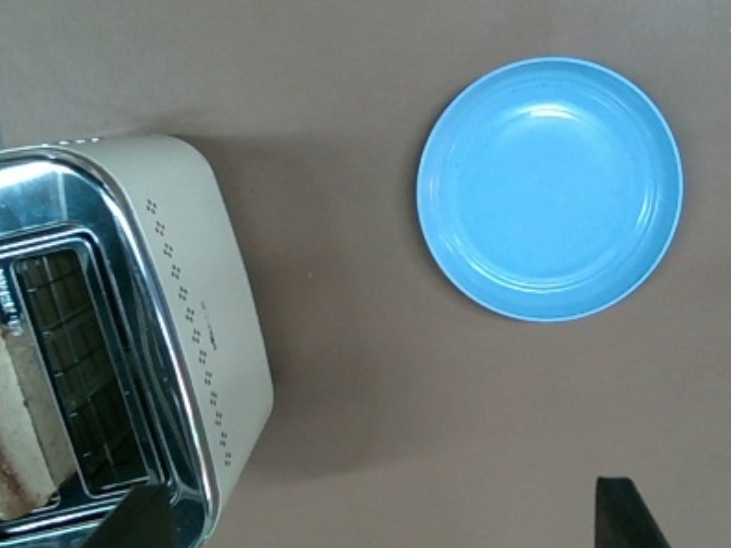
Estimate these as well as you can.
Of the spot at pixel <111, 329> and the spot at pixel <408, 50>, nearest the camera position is the spot at pixel <111, 329>.
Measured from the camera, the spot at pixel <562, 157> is 20.7 inches away.
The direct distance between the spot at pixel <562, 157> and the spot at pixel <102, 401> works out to 14.0 inches.
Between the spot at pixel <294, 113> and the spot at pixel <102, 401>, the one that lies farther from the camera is the spot at pixel <294, 113>.
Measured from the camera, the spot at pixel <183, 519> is 16.8 inches away.
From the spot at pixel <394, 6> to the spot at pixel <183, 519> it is 14.6 inches.
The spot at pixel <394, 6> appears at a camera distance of 20.5 inches.
